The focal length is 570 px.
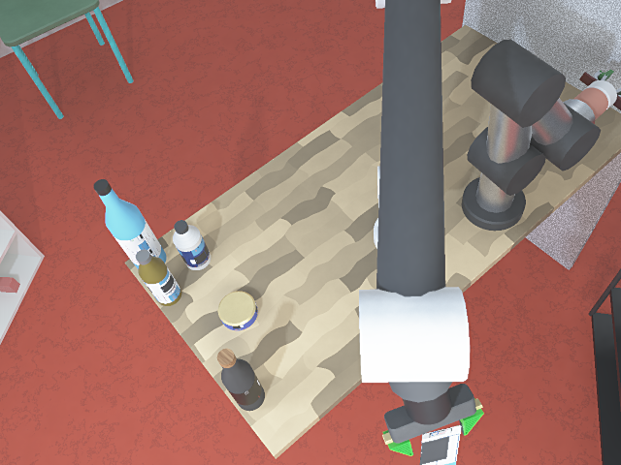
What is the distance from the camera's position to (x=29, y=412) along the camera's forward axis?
6.548 feet

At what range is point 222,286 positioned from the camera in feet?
4.390

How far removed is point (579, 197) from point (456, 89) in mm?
564

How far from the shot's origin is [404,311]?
0.604m

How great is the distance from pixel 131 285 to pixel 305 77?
4.223 feet

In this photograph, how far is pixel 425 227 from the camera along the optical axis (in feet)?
2.141

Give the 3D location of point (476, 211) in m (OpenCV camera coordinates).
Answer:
(0.388, -0.049, 1.337)

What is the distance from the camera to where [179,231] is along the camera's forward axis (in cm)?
125.5

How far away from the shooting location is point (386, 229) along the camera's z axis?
0.669 meters

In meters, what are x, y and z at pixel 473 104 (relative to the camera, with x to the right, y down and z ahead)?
(0.447, -0.351, 1.567)

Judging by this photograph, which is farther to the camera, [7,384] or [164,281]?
[7,384]

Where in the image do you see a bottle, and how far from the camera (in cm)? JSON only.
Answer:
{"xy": [158, 278], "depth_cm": 122.4}

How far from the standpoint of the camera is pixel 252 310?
1.257m

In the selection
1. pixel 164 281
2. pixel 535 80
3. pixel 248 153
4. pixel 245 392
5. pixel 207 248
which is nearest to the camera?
pixel 535 80

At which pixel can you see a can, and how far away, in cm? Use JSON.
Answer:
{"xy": [238, 310], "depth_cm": 126.1}

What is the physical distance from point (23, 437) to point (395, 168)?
6.001ft

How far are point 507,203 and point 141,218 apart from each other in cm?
82.2

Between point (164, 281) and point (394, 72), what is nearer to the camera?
point (394, 72)

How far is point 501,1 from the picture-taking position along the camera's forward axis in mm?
1585
